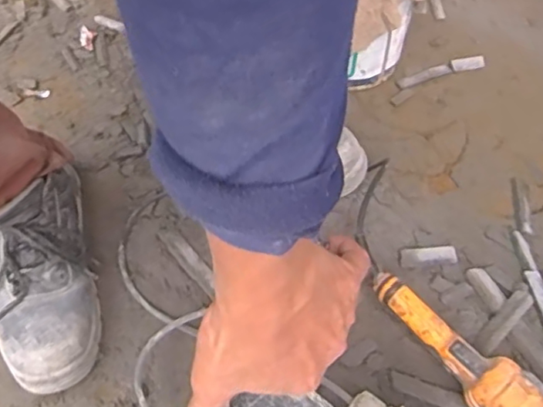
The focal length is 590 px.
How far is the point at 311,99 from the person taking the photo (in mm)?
205

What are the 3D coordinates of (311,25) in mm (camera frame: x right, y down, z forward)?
(12, -54, 174)

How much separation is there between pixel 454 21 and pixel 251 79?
2.851 ft

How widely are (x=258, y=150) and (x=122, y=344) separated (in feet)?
1.720

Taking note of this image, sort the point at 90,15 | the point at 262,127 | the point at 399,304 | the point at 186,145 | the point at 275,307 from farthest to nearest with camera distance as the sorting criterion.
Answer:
the point at 90,15, the point at 399,304, the point at 275,307, the point at 186,145, the point at 262,127

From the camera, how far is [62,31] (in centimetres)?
94.8

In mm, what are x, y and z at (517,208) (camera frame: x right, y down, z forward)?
(317, 5, 773)

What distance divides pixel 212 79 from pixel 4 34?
898mm

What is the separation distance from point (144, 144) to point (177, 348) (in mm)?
285

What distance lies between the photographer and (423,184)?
0.782 m

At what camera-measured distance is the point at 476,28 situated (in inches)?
37.32

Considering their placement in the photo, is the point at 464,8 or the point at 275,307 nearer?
the point at 275,307

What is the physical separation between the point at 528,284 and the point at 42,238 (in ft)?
1.785

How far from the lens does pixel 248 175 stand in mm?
232

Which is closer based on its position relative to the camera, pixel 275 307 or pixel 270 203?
pixel 270 203

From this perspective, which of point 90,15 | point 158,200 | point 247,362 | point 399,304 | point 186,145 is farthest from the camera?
point 90,15

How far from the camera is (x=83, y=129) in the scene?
32.87 inches

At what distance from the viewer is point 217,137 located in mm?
214

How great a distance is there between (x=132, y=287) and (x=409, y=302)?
12.55 inches

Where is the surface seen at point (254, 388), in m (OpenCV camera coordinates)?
(-0.011, 0.112, 0.375)

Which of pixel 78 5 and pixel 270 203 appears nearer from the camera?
pixel 270 203

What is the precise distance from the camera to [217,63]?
186mm

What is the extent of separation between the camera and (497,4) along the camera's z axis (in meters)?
0.983
